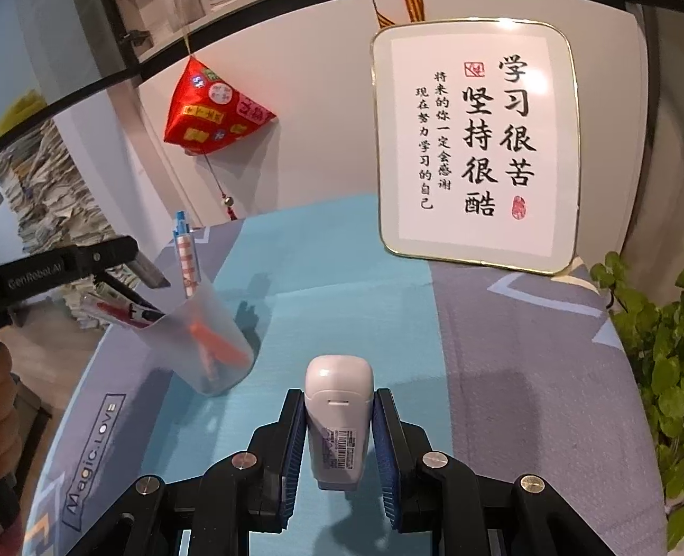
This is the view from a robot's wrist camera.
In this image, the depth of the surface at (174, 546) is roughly 5 cm.
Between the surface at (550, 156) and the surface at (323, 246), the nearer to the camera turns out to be the surface at (550, 156).
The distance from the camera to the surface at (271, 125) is 58 cm.
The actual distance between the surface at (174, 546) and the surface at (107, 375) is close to 35 cm.
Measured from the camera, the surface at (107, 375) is 30 cm away.
